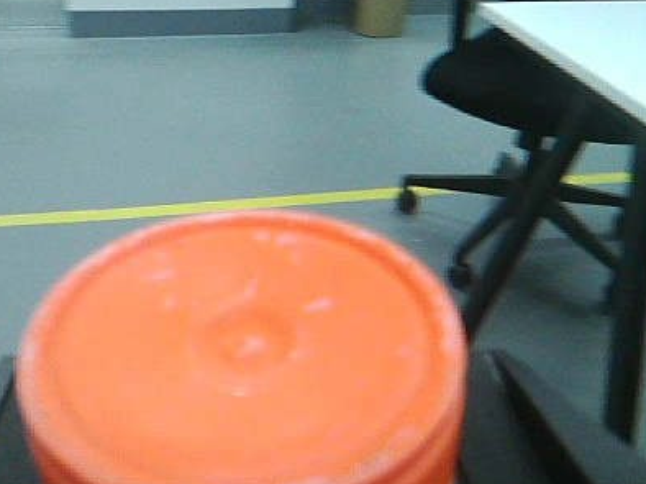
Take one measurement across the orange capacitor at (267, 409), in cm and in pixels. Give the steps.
Real size ≈ 4.2 cm
Edges: (22, 409), (463, 409)
Size in pixels = 463 - 22 = 441 px
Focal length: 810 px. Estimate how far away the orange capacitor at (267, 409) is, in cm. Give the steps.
Depth = focal length × real size / size in pixels = 810 × 4.2 / 441 = 7.7 cm
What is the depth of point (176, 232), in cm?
9.2
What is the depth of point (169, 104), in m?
3.09
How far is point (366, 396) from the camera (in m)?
0.08
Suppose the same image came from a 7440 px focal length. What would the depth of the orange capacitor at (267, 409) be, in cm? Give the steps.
Depth = focal length × real size / size in pixels = 7440 × 4.2 / 441 = 70.9 cm
